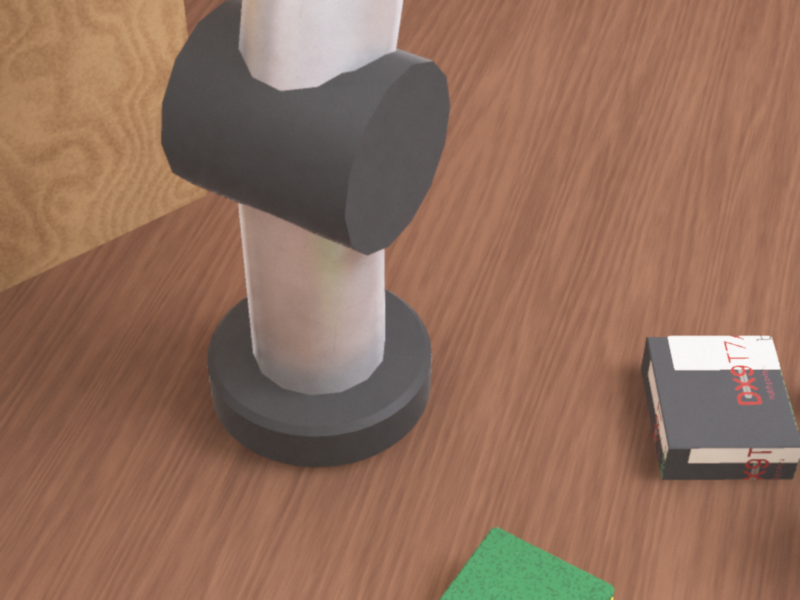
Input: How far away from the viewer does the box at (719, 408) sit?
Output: 789 millimetres.
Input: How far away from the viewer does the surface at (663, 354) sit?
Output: 820 millimetres.
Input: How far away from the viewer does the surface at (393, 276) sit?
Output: 911 millimetres.
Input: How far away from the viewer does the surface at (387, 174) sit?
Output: 677 millimetres.
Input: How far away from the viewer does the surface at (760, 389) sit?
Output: 800 millimetres.
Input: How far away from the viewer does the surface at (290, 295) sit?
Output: 737 millimetres.
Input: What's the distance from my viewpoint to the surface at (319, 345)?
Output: 761 millimetres.
